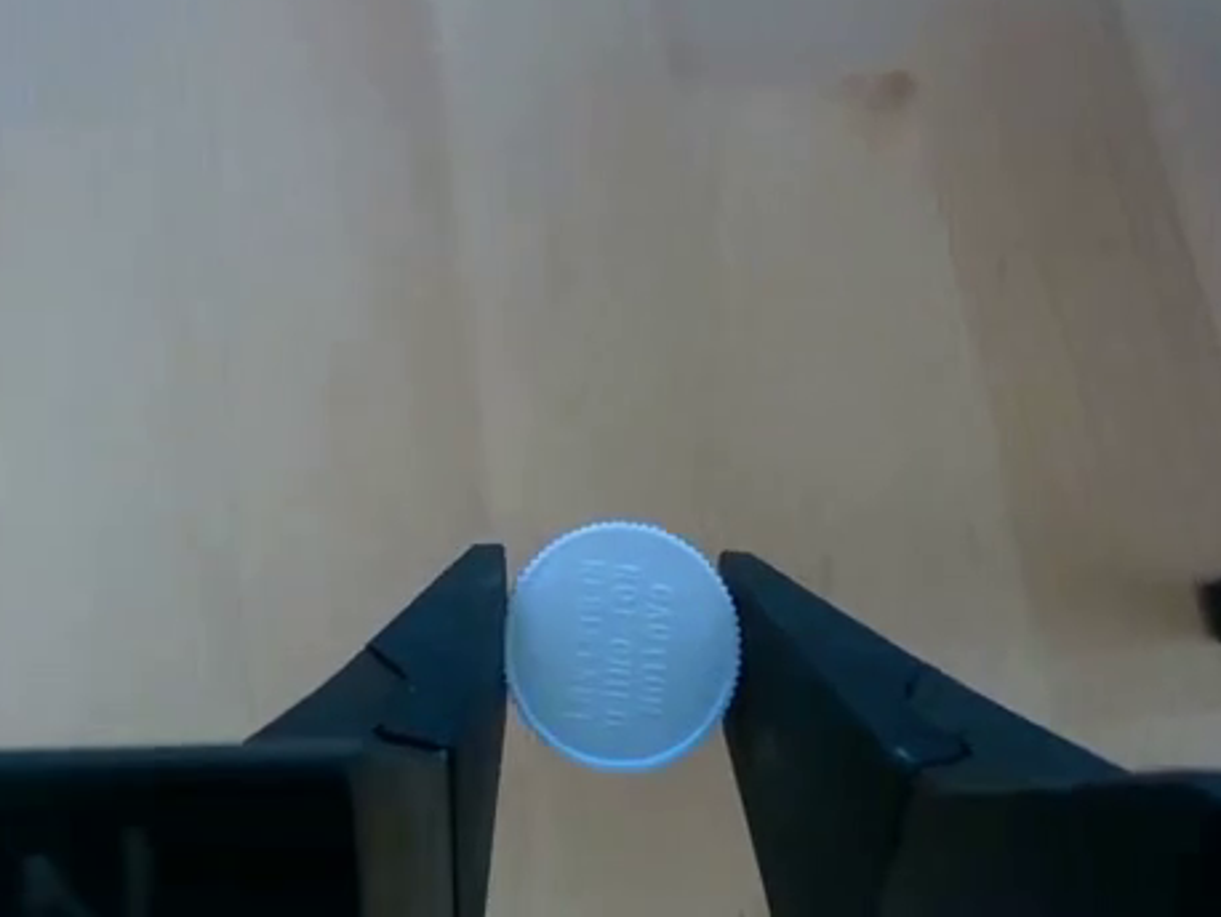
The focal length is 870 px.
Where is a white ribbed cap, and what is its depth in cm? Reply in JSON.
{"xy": [617, 643], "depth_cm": 9.7}
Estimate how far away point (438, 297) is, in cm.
16.6
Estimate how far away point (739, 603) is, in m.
0.097
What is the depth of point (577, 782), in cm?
14.9
